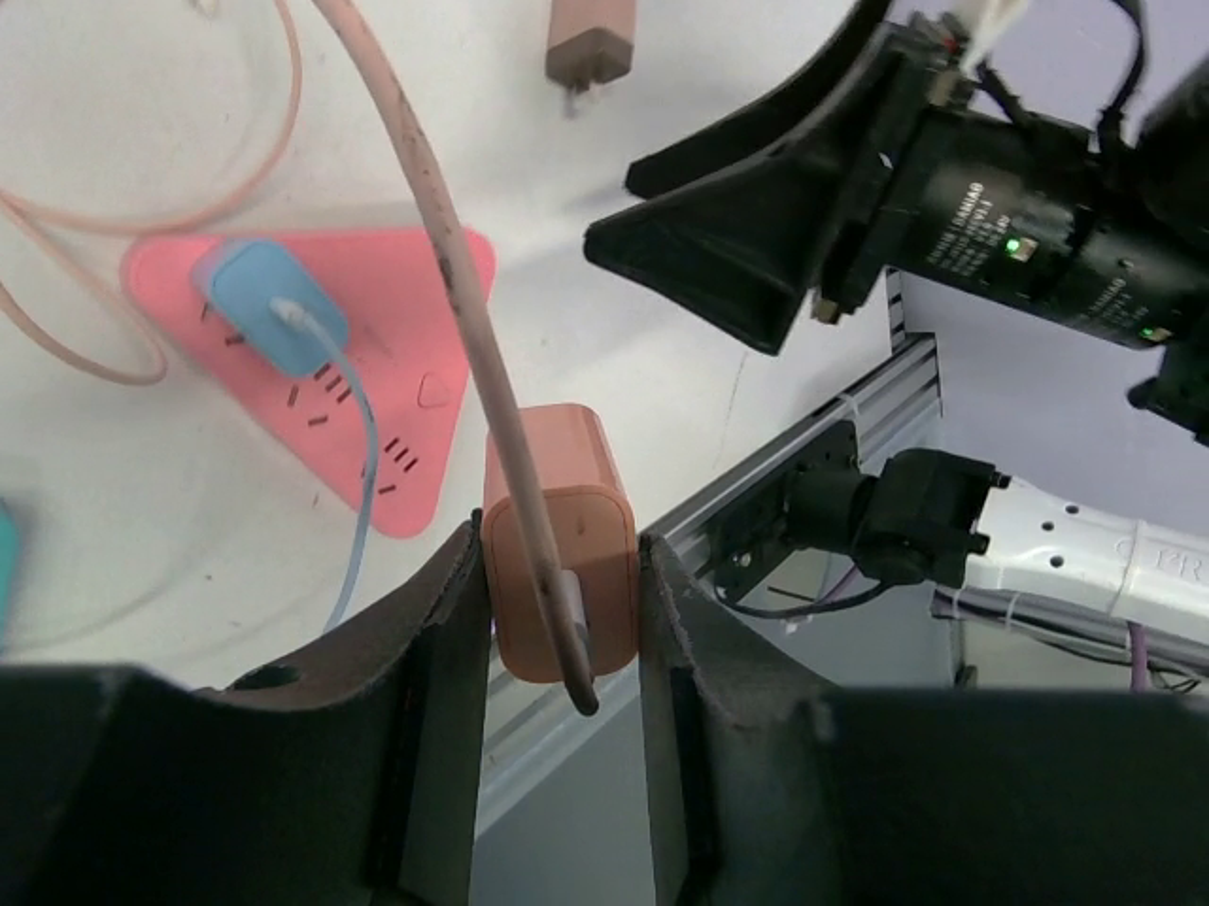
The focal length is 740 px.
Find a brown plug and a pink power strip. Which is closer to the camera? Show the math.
Brown plug: at (590, 48), depth ≈ 35.7 cm
Pink power strip: at (380, 274), depth ≈ 28.6 cm
Compare the depths: 28.6 < 35.7
Closer: pink power strip
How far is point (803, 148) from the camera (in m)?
0.214
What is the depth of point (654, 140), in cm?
44.1
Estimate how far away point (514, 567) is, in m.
0.130
